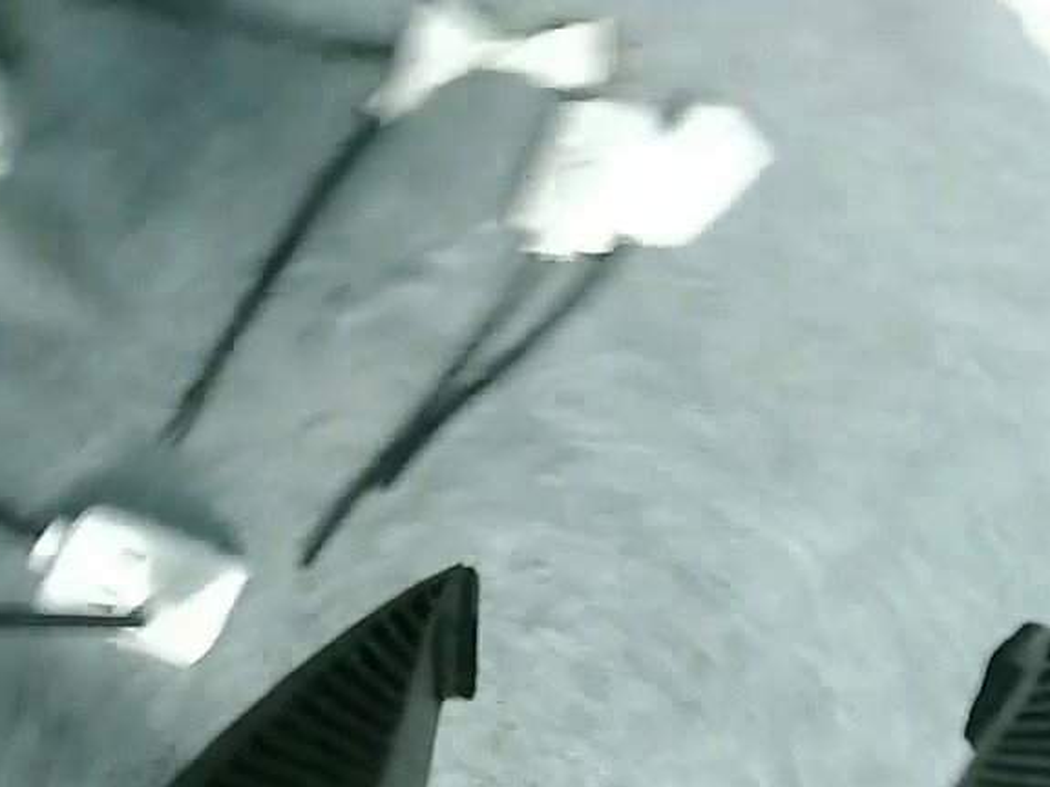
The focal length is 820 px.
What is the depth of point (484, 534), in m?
0.284
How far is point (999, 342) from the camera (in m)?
0.364
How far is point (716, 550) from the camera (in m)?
0.313
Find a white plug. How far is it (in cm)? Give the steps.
Pixel: (114, 561)
Edges: (40, 538), (224, 621)
Size in the image = √((224 − 40)² + (621 − 538)²) = 202 px
Real size ≈ 5.8 cm
Distance = focal length × real size ÷ size in the image = 820 × 5.8 ÷ 202 = 23.5 cm
